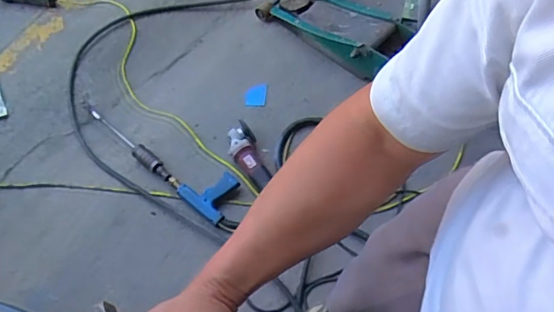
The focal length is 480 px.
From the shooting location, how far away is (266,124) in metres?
1.550

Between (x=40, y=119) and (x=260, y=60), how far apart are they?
0.756 metres

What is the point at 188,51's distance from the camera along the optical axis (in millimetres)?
1768

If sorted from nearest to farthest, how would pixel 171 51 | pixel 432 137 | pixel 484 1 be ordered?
pixel 484 1 < pixel 432 137 < pixel 171 51

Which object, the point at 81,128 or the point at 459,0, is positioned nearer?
the point at 459,0

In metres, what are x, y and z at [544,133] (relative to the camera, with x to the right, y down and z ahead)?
(0.131, -0.011, 0.237)

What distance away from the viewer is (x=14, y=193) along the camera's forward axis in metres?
1.498

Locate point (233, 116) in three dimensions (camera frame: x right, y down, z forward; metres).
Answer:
(-0.140, -0.127, 1.573)

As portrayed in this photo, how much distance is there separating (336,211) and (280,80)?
1241 mm

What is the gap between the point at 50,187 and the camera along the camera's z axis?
1.502 metres

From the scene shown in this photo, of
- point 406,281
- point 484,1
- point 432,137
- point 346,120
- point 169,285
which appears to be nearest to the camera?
point 484,1

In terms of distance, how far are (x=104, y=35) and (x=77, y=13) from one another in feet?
0.446

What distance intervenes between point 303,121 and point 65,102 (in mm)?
786

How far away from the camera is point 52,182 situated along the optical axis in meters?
1.509

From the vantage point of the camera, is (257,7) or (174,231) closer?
(174,231)

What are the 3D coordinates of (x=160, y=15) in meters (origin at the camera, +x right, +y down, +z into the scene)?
(-0.429, -0.515, 1.782)

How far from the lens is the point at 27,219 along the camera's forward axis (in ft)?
4.719

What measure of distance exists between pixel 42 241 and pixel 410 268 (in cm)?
119.6

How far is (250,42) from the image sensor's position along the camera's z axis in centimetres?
172.2

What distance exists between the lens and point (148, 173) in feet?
4.800

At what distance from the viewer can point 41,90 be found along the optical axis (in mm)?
1636

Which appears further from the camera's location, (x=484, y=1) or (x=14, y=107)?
(x=14, y=107)

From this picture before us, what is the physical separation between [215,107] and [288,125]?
255 millimetres
